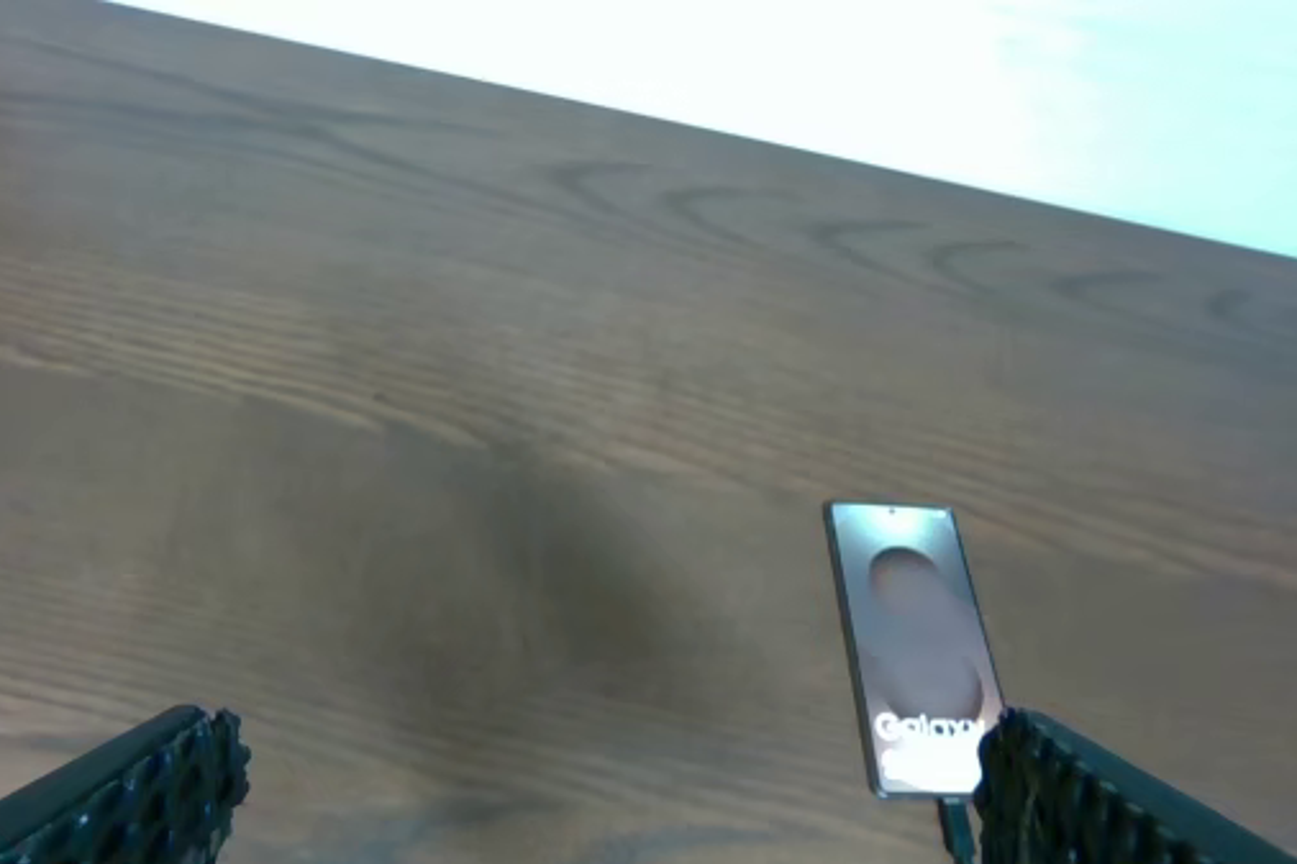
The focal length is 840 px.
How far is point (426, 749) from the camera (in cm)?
37.3
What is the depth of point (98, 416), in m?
0.441
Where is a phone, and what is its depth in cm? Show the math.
Location: (916, 631)
Edge pixels: (897, 506), (943, 795)
Span in the image = √((943 - 897)² + (795 - 506)²) = 293 px
Physical span ≈ 16.0 cm
Depth = focal length · physical span / span in the image = 840 · 16.0 / 293 = 45.9 cm
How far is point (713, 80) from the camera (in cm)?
64.5
